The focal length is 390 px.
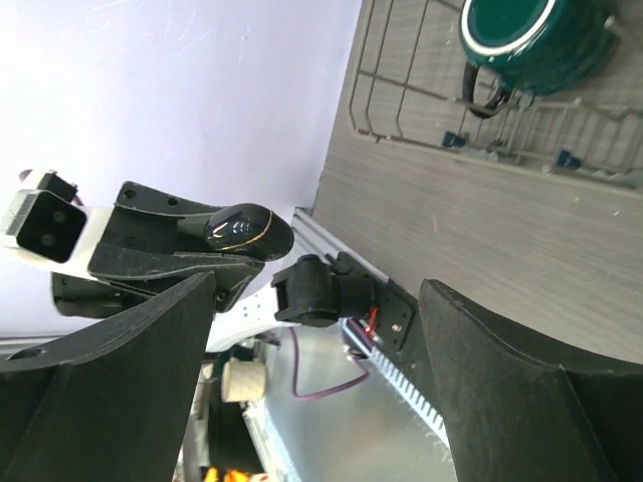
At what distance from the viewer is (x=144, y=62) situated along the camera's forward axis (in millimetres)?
619

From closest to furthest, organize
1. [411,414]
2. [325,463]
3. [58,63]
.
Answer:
[411,414] → [58,63] → [325,463]

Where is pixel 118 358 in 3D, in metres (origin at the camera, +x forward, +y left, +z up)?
(0.081, 0.042, -0.024)

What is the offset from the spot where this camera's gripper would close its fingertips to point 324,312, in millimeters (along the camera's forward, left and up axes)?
(350, -4, -74)

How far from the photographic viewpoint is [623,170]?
313 mm

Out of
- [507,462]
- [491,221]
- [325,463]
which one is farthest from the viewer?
[325,463]

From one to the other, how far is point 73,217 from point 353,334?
45.0cm

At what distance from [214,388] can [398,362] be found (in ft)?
3.30

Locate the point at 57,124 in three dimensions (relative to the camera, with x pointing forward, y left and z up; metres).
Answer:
(0.598, 0.408, 0.179)

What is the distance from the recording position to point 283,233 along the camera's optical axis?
0.23m

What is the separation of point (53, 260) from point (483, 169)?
1.332 feet

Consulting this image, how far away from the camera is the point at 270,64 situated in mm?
706

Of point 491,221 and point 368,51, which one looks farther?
point 368,51

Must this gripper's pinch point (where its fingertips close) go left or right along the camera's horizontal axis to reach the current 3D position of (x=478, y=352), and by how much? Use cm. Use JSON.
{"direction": "right", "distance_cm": 4.0}

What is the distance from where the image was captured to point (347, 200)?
2.193 ft

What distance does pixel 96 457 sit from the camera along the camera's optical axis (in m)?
0.07

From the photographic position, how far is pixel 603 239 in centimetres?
32.2

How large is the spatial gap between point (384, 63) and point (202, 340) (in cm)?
57.2

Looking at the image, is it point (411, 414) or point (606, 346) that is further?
point (411, 414)

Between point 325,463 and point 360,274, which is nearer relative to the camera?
point 360,274

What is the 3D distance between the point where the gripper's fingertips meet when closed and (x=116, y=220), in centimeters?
19.9

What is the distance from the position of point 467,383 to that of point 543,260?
1.032 ft

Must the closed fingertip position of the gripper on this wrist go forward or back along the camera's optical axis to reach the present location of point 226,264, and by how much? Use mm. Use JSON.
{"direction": "forward", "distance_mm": 89}

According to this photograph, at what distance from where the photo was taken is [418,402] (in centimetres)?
49.1

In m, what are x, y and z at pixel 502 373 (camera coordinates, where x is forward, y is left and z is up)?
(0.081, -0.037, -0.028)

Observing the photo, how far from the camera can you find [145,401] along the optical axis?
93 millimetres

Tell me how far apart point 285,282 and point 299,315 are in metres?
0.05
